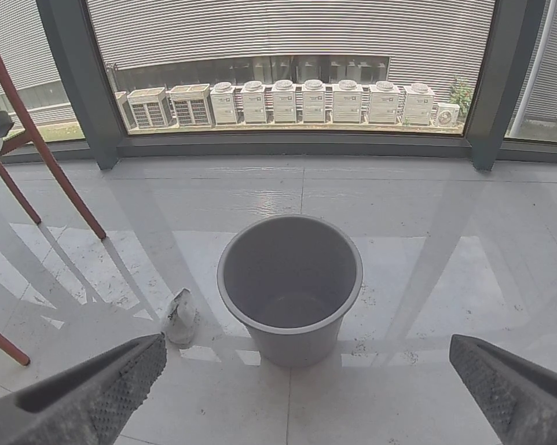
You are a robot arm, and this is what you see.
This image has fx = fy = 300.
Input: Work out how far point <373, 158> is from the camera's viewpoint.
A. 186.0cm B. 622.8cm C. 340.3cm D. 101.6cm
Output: D
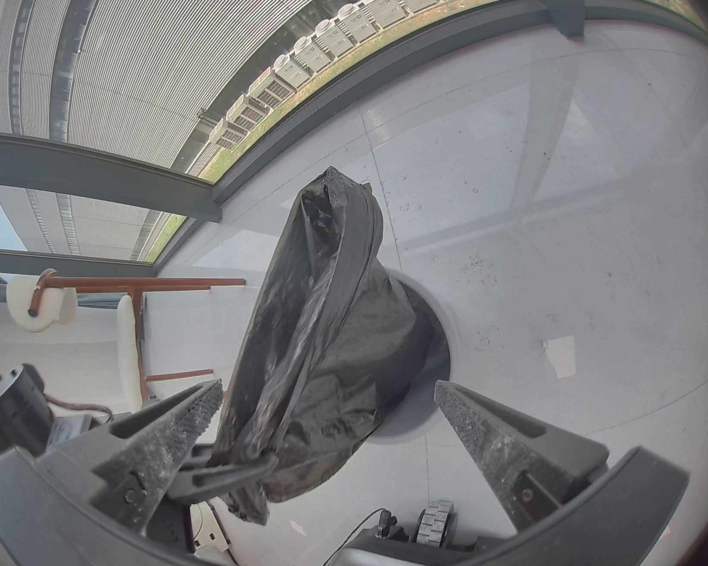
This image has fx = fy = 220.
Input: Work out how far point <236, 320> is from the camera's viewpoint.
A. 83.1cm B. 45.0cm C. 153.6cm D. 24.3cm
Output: A
